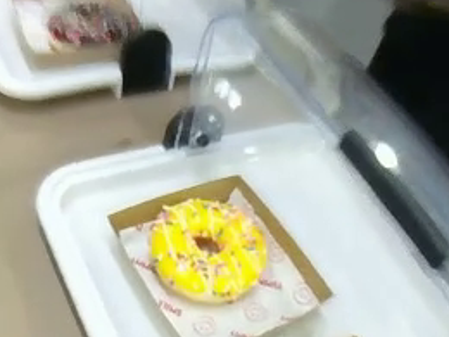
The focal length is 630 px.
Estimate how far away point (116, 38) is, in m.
0.629
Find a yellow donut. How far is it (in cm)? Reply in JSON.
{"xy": [208, 249], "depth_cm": 49.1}
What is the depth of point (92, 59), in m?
0.619
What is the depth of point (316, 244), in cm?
54.4
